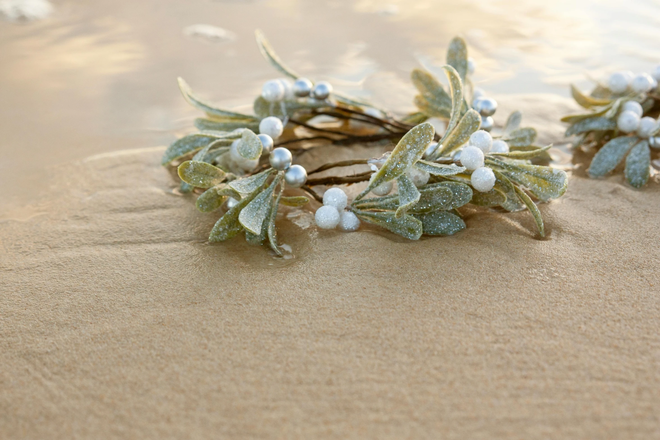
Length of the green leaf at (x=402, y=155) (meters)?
Approx. 0.045 m
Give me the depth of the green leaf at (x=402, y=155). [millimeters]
Approx. 331 mm
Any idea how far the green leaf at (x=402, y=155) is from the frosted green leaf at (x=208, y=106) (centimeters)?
Approx. 12.2 cm
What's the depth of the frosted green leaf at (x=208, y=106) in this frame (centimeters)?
Approx. 40.1 cm
